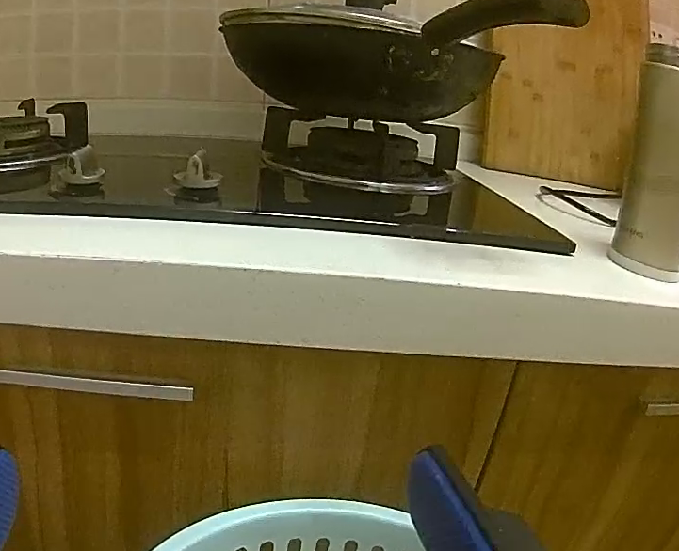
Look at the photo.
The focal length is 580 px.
### If you stretched a string from the spot at <446, 430> straight to the spot at <86, 393>, how long would it be?
From the spot at <446, 430> to the spot at <86, 393> it is 26.4 centimetres.

### Tell me how far into the scene the cutting board sits, measured from the camera.
The distance between the camera and the cutting board comes out to 84.3 centimetres.

### Point to a steel flask, then give the depth in cm.
<661, 158>, 41.4 centimetres

### Locate a white counter with one point.
<127, 270>

### Find the depth of the spot at <496, 162>.
The camera depth at the spot at <496, 162> is 87.6 centimetres.

### Where in the image do you see a black gas hob, and how far from the camera (in cm)?
<166, 196>, 43.3 centimetres

